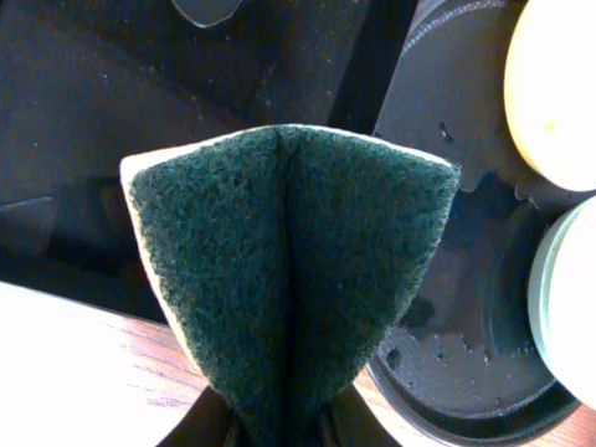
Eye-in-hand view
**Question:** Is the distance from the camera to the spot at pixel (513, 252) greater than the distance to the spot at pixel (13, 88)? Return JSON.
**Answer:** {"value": true}

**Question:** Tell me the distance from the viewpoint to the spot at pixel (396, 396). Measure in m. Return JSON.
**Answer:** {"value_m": 0.269}

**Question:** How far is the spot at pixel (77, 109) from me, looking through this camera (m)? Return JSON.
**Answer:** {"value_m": 0.184}

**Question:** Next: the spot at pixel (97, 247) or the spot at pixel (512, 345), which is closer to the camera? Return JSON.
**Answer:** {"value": "spot at pixel (97, 247)"}

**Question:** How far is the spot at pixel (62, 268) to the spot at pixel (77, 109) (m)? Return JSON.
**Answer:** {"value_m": 0.075}

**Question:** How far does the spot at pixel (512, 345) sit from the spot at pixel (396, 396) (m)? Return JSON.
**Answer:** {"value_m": 0.132}

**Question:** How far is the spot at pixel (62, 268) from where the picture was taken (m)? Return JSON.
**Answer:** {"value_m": 0.181}

